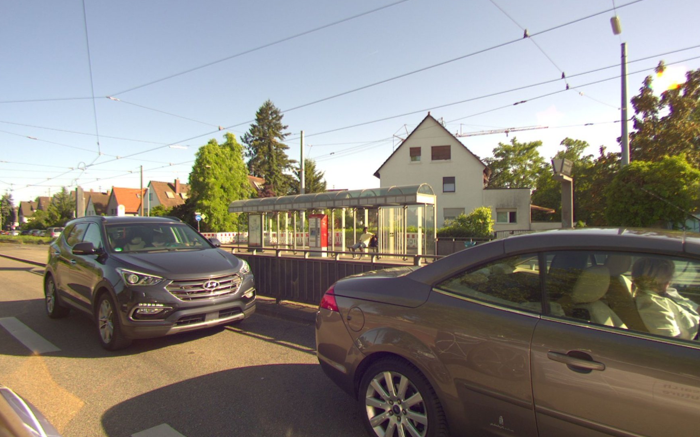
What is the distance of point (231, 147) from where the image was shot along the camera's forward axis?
49.6m

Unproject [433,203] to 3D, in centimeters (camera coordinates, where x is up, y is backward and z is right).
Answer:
(56, -1534, 319)

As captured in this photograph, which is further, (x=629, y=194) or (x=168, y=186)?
(x=168, y=186)

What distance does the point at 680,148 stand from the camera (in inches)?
883

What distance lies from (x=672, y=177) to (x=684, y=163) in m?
0.73

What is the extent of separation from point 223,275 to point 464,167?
108 ft

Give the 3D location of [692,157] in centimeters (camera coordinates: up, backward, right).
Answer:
(334, -2239, 1922)

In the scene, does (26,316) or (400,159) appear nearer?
(26,316)

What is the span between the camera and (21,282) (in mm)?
11543

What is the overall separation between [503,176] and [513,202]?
21.0 m

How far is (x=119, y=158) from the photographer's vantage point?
70.3 ft

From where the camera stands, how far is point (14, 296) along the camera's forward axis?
9055mm

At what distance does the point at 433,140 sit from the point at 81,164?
26895 millimetres

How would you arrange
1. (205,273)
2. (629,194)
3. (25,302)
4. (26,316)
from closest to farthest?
1. (205,273)
2. (26,316)
3. (25,302)
4. (629,194)

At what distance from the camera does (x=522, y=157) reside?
2105 inches

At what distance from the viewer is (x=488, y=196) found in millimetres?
34633

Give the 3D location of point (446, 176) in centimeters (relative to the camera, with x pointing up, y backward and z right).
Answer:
(363, -3581, 865)

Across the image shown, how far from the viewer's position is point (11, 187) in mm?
34681

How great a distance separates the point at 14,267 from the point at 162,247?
48.3 ft

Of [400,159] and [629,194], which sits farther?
[400,159]

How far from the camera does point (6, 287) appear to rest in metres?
10.5

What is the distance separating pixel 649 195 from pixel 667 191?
3.20 ft

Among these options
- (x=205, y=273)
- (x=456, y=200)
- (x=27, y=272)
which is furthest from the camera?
(x=456, y=200)
